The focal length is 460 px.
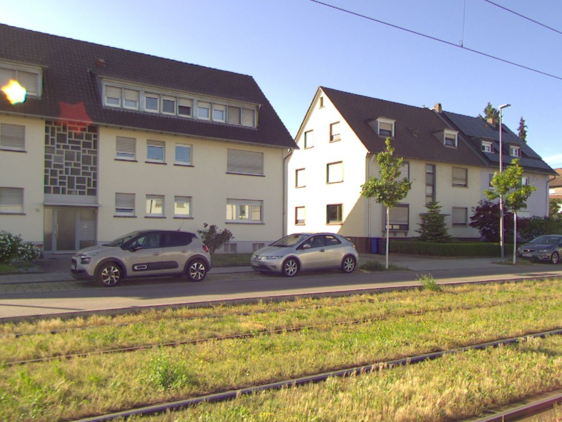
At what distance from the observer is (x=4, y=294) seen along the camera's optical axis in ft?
31.2

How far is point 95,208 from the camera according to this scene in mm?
21031

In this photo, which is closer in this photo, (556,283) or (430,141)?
(556,283)

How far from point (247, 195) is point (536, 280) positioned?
15.9 m

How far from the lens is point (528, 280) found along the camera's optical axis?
1372cm

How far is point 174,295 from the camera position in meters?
9.29

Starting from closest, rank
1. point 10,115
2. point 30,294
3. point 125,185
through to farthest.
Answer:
point 30,294
point 10,115
point 125,185

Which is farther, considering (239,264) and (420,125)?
(420,125)

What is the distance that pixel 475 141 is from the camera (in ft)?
126

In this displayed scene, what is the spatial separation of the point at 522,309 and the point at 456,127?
3400 centimetres

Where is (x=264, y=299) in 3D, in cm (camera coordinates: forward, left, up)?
(903, 34, -169)

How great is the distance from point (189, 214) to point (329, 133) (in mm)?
14312

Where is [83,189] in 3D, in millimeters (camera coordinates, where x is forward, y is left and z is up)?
(21013, 9336, 955)

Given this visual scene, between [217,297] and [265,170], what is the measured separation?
1804 centimetres

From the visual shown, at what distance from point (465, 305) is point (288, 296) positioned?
134 inches

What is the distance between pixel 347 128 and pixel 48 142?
19.1 m

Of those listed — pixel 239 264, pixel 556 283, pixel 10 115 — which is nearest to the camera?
pixel 556 283

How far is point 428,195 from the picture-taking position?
33839 millimetres

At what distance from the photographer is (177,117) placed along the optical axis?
23.4 metres

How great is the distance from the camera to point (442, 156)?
33808mm

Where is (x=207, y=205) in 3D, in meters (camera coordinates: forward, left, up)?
(24.25, 3.97, 0.30)

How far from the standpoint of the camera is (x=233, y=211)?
96.6 ft

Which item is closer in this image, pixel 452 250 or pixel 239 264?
pixel 239 264
